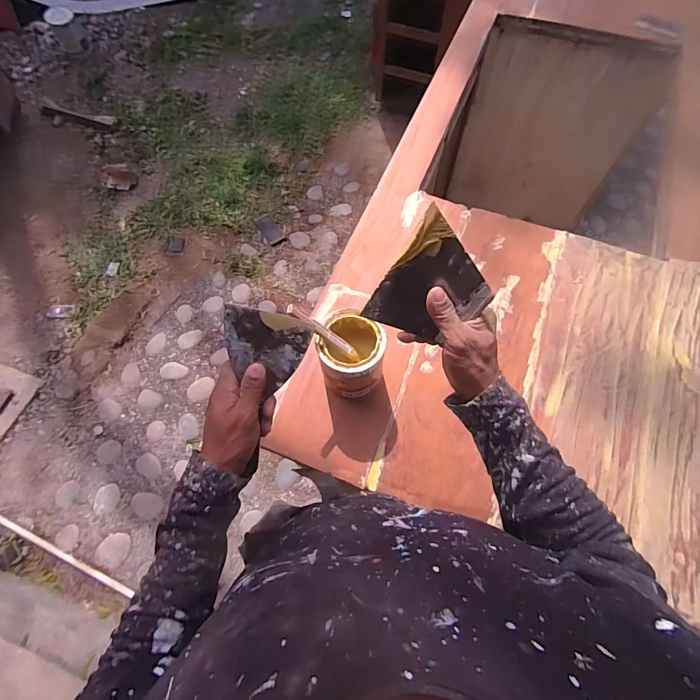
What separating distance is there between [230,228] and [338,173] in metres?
0.75

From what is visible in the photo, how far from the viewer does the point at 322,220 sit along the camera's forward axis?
2.18 metres

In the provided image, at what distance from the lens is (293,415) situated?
2.172 ft

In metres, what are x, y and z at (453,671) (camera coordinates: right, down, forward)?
(0.053, 0.163, 0.191)

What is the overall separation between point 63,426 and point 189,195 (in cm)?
147.5

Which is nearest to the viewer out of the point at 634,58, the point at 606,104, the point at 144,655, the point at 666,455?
the point at 144,655

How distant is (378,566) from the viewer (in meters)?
0.30

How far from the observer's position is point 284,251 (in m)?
2.08

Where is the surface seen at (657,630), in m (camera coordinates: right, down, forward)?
(0.188, 0.172, 0.230)

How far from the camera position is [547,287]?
77.0cm

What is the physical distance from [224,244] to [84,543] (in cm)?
153.0

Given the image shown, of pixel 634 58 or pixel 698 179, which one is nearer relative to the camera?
pixel 698 179

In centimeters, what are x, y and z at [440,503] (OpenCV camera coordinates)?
(14.5, 24.8, 60.5)

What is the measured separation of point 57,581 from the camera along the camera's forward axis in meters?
1.40

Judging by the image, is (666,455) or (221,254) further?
(221,254)

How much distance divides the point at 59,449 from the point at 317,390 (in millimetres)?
1554

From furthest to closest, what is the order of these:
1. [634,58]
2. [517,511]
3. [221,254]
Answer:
[221,254], [634,58], [517,511]

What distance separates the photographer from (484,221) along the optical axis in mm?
859

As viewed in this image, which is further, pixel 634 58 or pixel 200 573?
pixel 634 58

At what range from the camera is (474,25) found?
1207 millimetres

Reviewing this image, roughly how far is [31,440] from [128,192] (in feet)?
5.13

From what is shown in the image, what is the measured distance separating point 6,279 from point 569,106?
2.91 m

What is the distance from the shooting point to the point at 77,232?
2.25 m
